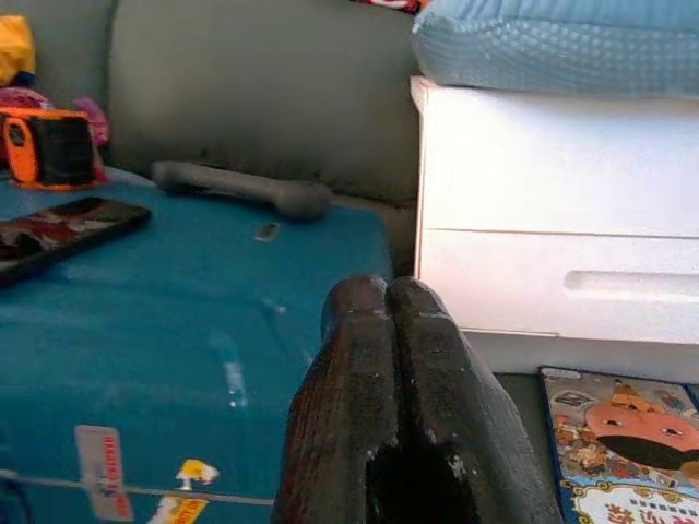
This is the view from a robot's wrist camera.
**Please tell me the depth of the spot at pixel x=62, y=199 as seen from the camera. I need it in inches. Round it. Return JSON.**
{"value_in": 18}

**The spot at pixel x=31, y=121 is further than the spot at pixel x=95, y=493 by how much, in inches? Round it. Return JSON.**
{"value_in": 8}

**Please report the distance between the lens and the spot at pixel x=225, y=316. I need it in inches. Round it. Return JSON.**
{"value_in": 11}

**Could you estimate how far the spot at pixel x=640, y=503 is from the camera, in inches? Round it. Return JSON.**
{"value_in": 13}

**what's the real distance the spot at pixel x=640, y=503 to the spot at pixel x=95, y=493
I need it in inches. Round it. Return JSON.**
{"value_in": 15}

**Camera-to-spot at pixel x=601, y=153 range, in inches? Round it. Return JSON.**
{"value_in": 13}

